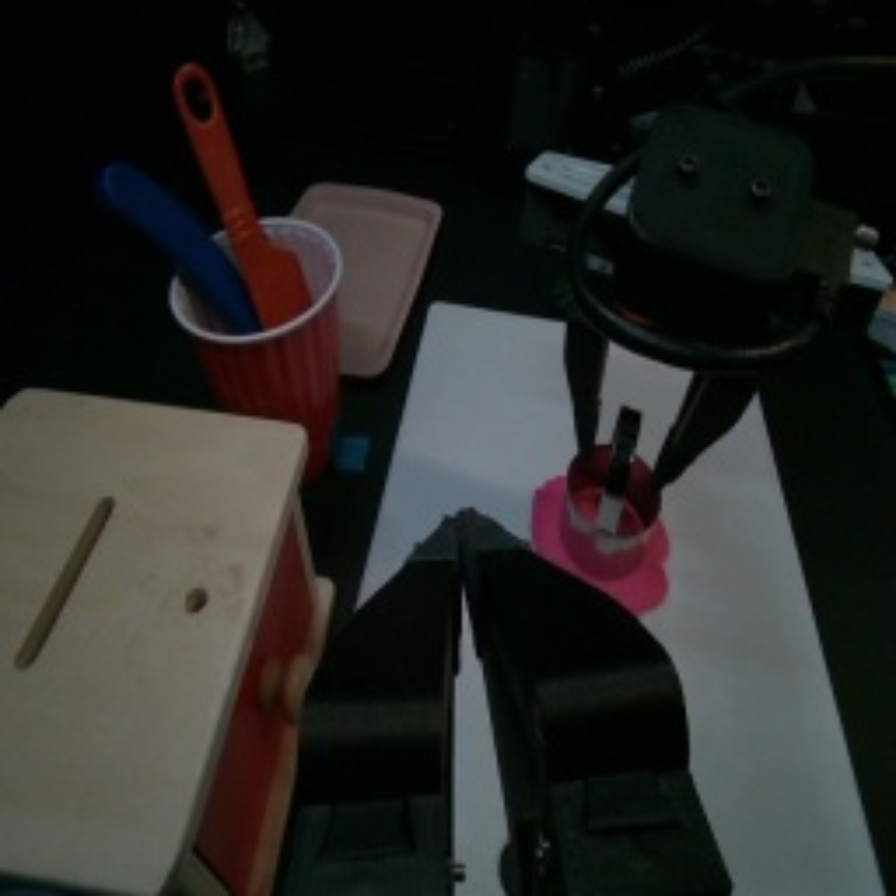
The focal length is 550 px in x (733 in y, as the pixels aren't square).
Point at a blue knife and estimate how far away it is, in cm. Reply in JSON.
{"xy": [159, 218], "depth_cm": 28.6}
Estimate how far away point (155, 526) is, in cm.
21.8
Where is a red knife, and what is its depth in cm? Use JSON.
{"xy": [218, 159], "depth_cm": 30.9}
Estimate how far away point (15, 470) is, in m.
0.231
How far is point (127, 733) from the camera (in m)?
0.176
